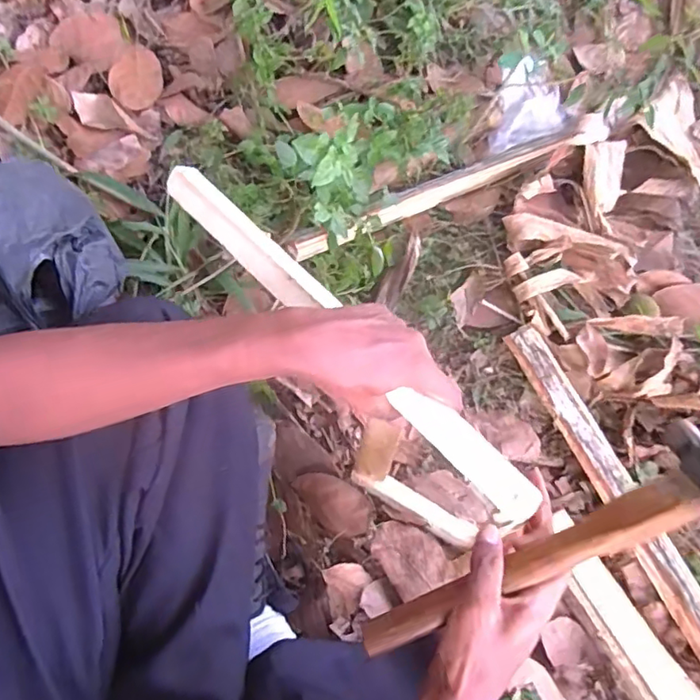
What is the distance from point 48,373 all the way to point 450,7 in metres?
0.830

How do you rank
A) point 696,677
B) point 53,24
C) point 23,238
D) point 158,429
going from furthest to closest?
point 53,24 → point 696,677 → point 23,238 → point 158,429

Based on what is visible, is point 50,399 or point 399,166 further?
point 399,166

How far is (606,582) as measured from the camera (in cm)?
59.2

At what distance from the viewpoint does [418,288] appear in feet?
2.465

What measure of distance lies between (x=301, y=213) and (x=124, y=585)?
1.326 feet

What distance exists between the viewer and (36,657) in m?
0.421

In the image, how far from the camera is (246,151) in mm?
732

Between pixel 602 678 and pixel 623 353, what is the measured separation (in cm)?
35.4

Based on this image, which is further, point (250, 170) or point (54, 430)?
point (250, 170)

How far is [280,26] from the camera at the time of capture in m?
0.773

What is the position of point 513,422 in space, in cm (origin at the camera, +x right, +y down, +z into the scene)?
(19.5, 8.6, 68.0)

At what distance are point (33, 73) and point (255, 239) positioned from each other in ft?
1.437

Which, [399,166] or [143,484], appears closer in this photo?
[143,484]

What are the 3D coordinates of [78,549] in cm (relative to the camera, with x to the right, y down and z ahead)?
(-20.2, 14.9, 43.6)

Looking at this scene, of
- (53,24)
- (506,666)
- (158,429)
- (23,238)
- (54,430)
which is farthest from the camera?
(53,24)

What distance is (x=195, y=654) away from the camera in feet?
1.509

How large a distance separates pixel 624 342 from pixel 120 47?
76.5cm

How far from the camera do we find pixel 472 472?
43.0 cm

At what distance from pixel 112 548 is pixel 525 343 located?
49.3cm

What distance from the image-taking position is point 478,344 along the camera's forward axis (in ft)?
2.351

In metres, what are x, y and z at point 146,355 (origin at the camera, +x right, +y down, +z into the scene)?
(-0.138, 0.004, 0.392)

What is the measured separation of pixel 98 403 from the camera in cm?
40.1
